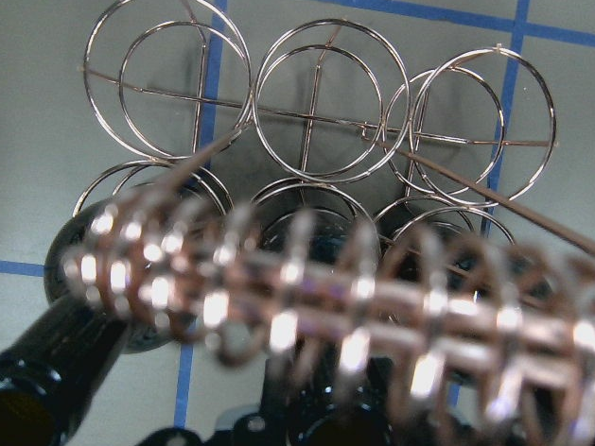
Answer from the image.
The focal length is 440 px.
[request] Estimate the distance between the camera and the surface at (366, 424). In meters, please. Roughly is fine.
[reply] 0.10
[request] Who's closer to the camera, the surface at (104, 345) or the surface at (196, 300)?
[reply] surface at (196, 300)
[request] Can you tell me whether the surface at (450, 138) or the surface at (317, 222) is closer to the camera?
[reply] surface at (317, 222)
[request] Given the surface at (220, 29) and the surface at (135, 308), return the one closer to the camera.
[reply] surface at (135, 308)
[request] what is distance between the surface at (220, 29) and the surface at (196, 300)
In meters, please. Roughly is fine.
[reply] 0.29
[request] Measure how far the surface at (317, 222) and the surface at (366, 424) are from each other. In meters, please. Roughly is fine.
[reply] 0.09
